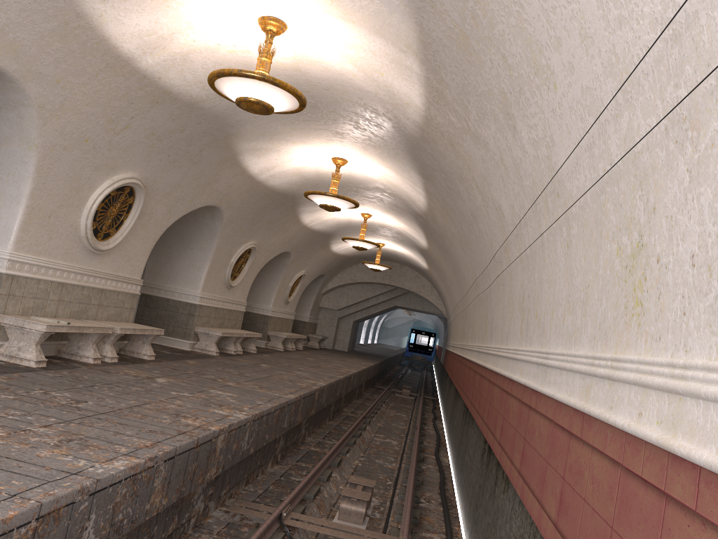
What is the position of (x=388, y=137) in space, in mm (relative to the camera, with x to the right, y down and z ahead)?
(408, -1853, 8718)

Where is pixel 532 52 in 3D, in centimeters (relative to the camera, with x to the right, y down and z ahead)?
(92, -116, 331)

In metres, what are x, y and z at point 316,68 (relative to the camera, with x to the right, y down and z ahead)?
(-0.49, -2.34, 7.25)

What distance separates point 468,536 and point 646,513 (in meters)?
5.72

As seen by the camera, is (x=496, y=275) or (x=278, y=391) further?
(x=278, y=391)

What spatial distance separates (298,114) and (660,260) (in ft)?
24.8

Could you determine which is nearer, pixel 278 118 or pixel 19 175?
pixel 19 175

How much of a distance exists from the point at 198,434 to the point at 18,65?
12.7 ft

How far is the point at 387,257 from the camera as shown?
24.2 metres

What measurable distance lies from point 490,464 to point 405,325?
5662 cm

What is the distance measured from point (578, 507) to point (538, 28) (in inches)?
88.2

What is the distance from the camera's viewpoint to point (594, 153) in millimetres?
2787

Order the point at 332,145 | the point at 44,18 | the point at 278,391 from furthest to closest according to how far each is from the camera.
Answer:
the point at 332,145
the point at 278,391
the point at 44,18

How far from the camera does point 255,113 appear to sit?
6.27m

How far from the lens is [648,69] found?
6.80ft

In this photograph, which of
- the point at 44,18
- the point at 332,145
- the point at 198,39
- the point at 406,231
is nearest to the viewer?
the point at 44,18

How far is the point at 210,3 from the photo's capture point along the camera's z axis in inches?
238

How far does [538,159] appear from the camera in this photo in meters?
3.89

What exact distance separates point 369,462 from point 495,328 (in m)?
4.95

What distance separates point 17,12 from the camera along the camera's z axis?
5384 millimetres

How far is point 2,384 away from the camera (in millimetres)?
5714

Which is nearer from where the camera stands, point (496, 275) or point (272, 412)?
point (496, 275)

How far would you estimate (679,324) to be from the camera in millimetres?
1847
